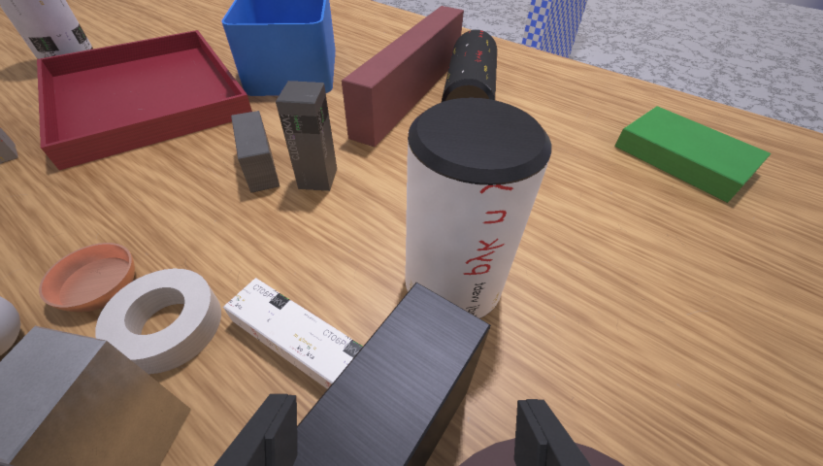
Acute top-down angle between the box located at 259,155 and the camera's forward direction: 23°
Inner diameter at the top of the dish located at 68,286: 4.8 cm
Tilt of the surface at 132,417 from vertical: 0°
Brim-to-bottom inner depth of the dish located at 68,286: 1.1 cm
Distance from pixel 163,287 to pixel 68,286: 7.5 cm
